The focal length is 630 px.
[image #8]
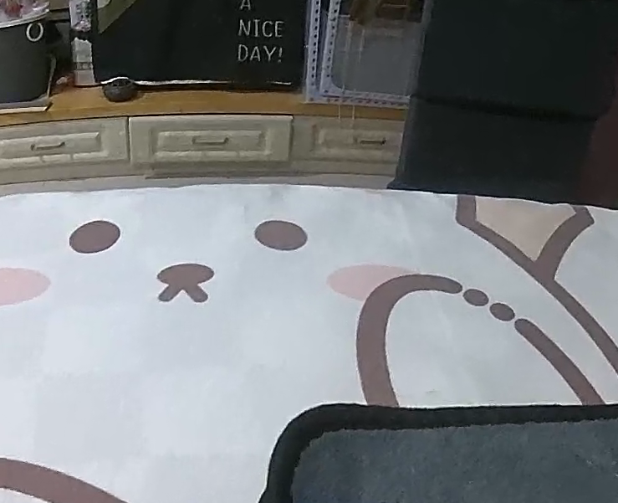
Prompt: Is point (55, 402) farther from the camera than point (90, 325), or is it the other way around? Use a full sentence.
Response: Out of point (55, 402) and point (90, 325), the one further from the camera is point (90, 325).

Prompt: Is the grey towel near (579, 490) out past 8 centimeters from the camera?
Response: Yes

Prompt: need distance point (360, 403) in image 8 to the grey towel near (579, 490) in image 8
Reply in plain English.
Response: Straight-line distance, point (360, 403) in image 8 to the grey towel near (579, 490) in image 8: 8.1 centimeters.

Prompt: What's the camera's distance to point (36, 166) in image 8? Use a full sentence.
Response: In camera coordinates, point (36, 166) in image 8 has a depth of 179.7 centimeters.

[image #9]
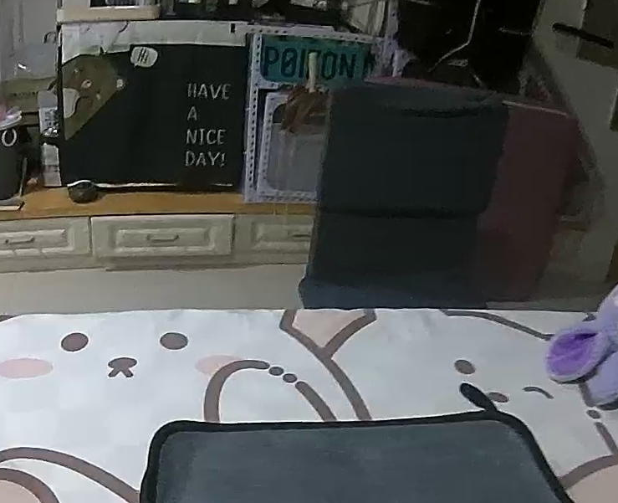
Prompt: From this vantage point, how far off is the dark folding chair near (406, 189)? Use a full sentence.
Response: As far as I can tell, the dark folding chair near (406, 189) is 124.5 centimeters from the camera.

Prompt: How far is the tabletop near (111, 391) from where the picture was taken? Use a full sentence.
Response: The camera depth at the tabletop near (111, 391) is 46.3 centimeters.

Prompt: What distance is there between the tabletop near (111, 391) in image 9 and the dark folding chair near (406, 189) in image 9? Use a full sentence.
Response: The actual distance between the tabletop near (111, 391) in image 9 and the dark folding chair near (406, 189) in image 9 is close to 88.8 centimeters.

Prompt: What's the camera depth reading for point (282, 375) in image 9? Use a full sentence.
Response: The depth of point (282, 375) in image 9 is 50.7 centimeters.

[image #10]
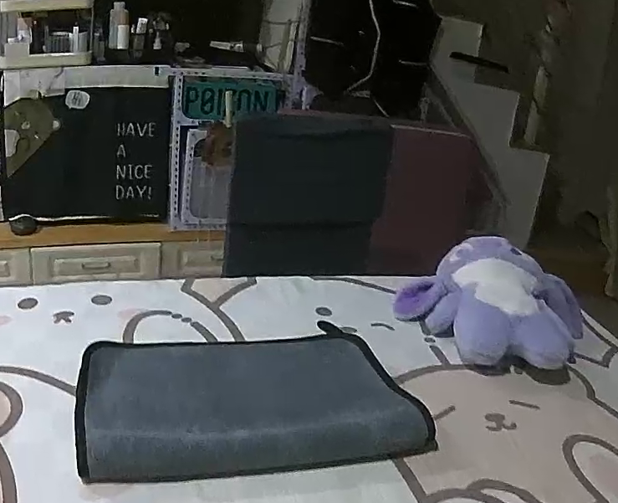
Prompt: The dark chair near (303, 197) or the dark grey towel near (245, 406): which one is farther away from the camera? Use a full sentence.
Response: Between the dark chair near (303, 197) and the dark grey towel near (245, 406), the one lying at greater depth is the dark chair.

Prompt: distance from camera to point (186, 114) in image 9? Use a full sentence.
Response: The picture puts point (186, 114) in image 9 at a depth of 200.6 centimeters.

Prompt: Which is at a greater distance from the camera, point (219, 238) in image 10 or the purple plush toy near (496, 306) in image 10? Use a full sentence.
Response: Of point (219, 238) in image 10 and the purple plush toy near (496, 306) in image 10, the one farther from the camera is point (219, 238) in image 10.

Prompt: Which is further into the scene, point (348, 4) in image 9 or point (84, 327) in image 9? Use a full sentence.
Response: Comparing point (348, 4) in image 9 with point (84, 327) in image 9, the object at greater depth is point (348, 4) in image 9.

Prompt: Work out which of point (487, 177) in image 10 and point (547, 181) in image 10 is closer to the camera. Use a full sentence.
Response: Between point (487, 177) in image 10 and point (547, 181) in image 10, the lens is nearest to point (487, 177) in image 10.

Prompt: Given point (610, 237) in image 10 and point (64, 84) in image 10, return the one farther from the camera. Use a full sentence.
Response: When point (610, 237) in image 10 and point (64, 84) in image 10 are compared by camera distance, the farther is point (610, 237) in image 10.

